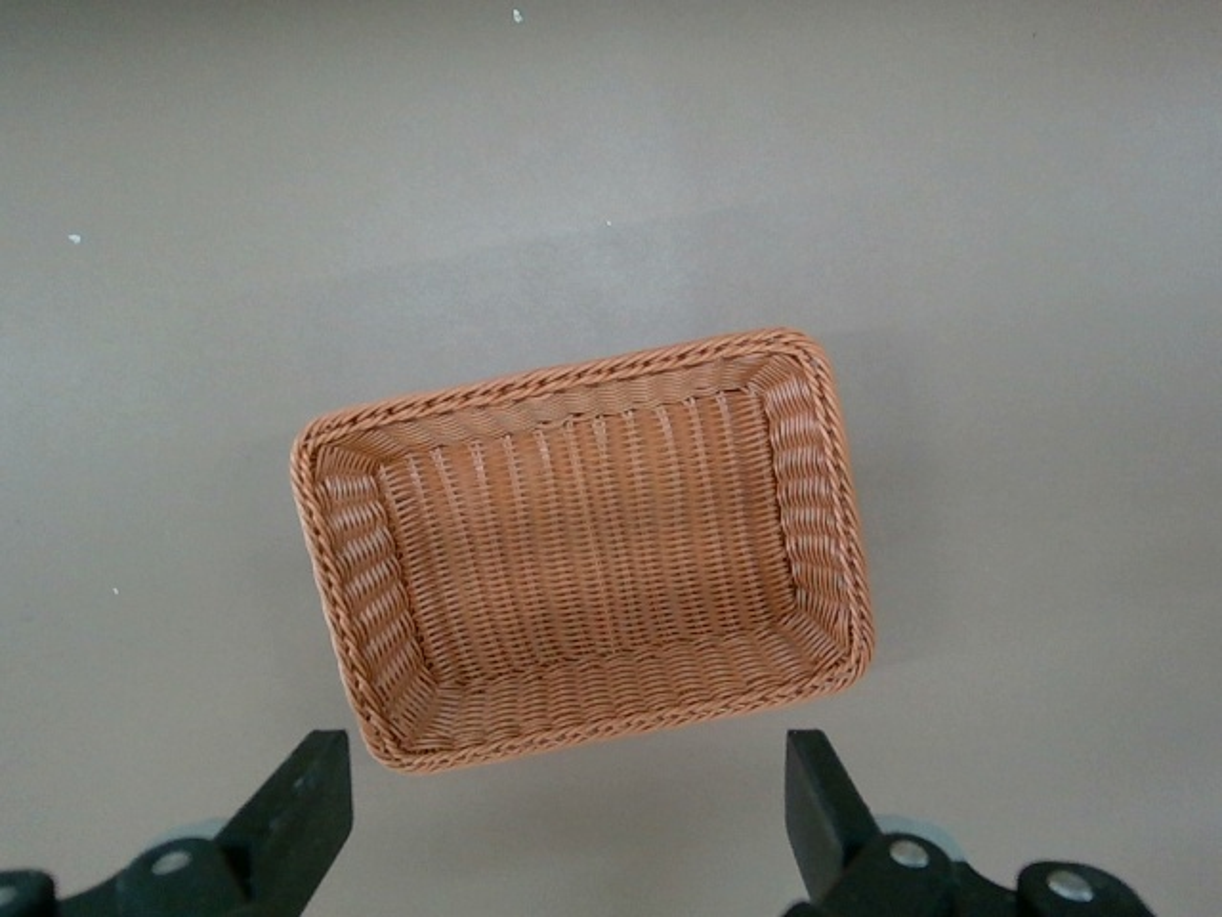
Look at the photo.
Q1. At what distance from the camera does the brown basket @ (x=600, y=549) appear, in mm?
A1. That's 497 mm.

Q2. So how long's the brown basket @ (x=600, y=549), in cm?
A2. I'd guess 32.1 cm.

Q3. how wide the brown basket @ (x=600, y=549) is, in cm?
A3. Around 22.7 cm, I'd say.

